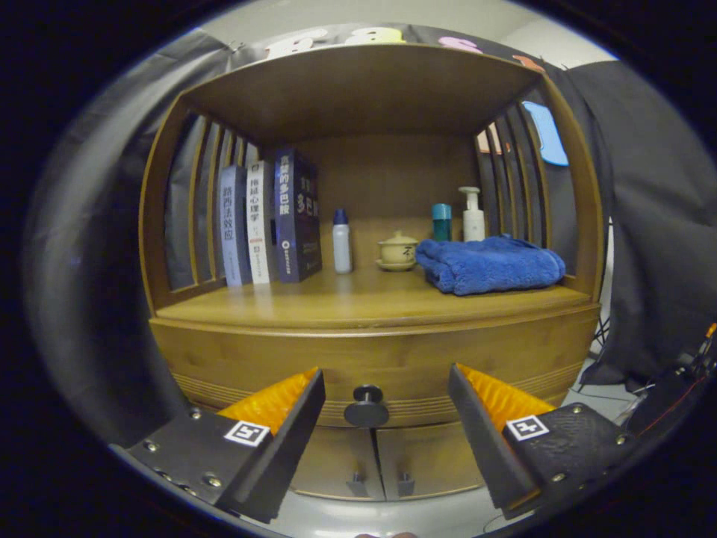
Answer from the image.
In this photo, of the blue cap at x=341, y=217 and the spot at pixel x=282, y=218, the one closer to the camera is the spot at pixel x=282, y=218.
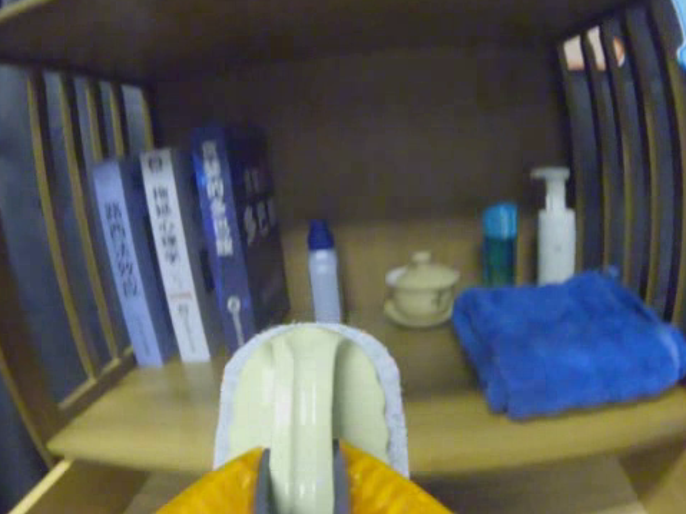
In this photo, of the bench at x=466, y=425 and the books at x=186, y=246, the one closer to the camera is the bench.
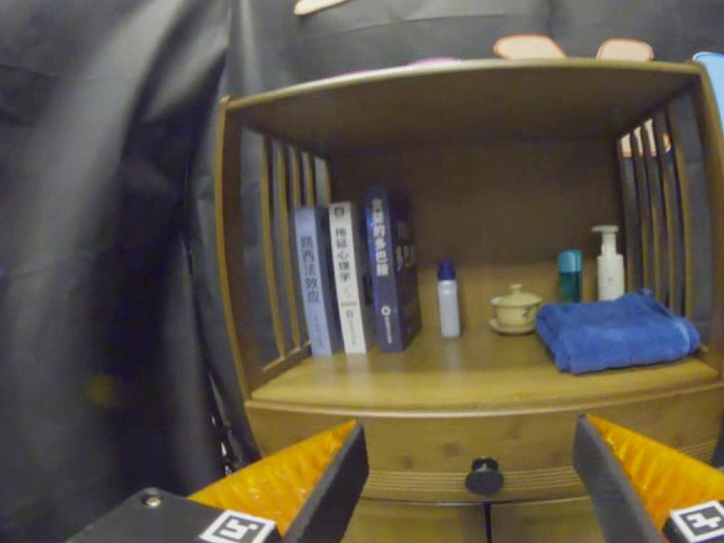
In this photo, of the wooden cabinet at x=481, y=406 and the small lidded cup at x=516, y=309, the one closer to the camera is the wooden cabinet.
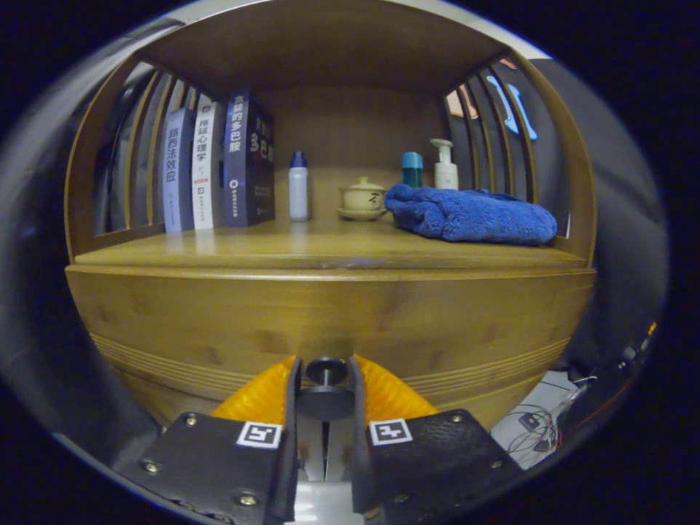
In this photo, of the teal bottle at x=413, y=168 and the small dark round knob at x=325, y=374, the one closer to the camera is the small dark round knob.
